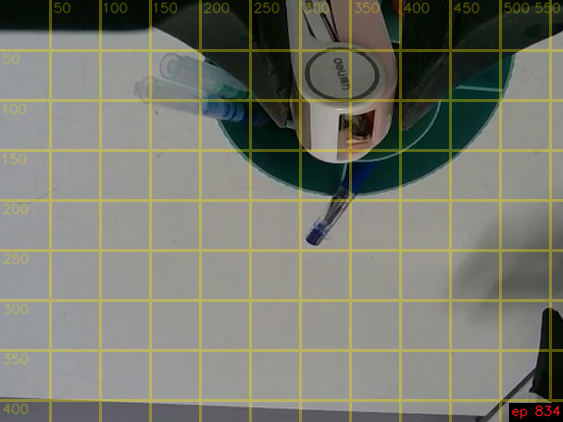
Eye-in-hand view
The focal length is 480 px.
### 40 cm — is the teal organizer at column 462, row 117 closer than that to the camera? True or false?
True.

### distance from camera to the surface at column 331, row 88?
12.6 cm.

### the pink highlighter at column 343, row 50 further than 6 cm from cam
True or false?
True.

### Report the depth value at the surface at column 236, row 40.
8.1 cm.

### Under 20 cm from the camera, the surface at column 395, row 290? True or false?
False.

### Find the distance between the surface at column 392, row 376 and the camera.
61.4 cm.

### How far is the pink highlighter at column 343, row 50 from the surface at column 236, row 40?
6.0 cm.

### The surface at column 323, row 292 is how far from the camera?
49.0 cm.

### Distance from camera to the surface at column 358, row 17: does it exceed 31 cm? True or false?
False.

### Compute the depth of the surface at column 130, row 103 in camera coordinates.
33.6 cm.

